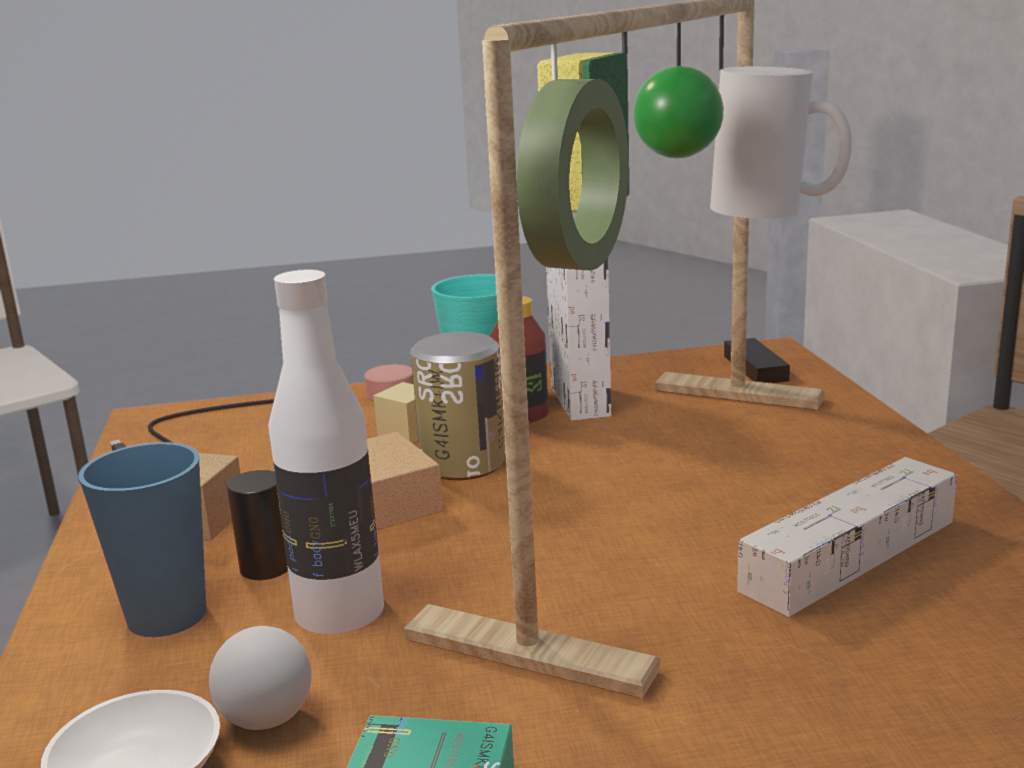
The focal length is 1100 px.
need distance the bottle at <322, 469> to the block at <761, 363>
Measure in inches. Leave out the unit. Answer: 22.5
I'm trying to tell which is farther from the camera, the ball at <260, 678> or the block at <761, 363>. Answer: block
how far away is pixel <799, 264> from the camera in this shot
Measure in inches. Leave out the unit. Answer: 141.9
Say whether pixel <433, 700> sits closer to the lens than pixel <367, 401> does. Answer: Yes
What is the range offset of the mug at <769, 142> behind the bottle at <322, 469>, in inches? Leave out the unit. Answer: 8.0
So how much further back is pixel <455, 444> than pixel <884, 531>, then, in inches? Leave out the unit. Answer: 6.1
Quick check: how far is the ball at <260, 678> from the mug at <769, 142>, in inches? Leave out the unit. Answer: 22.3
